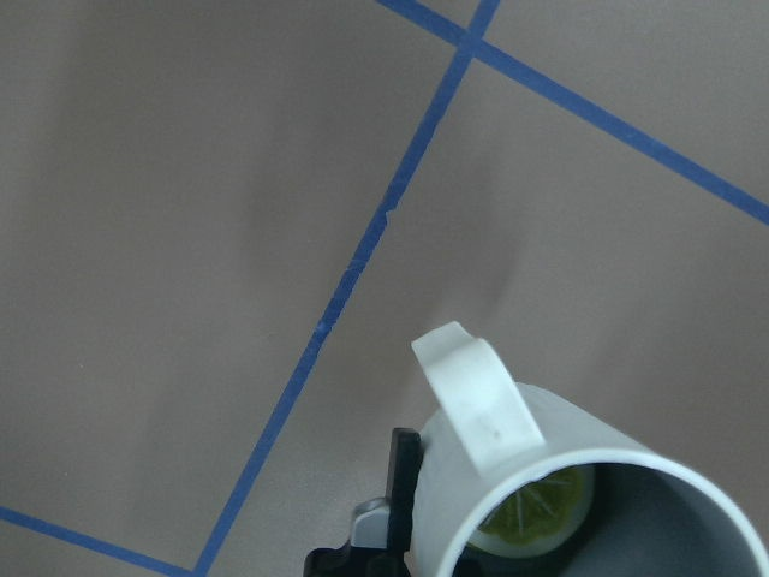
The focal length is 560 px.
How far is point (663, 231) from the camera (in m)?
0.343
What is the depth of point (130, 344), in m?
0.340
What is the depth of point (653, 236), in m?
0.344
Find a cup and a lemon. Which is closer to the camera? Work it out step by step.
Cup: at (530, 439), depth: about 15.4 cm
Lemon: at (543, 513), depth: about 21.4 cm
Comparison: 15.4 < 21.4
Closer to the camera: cup
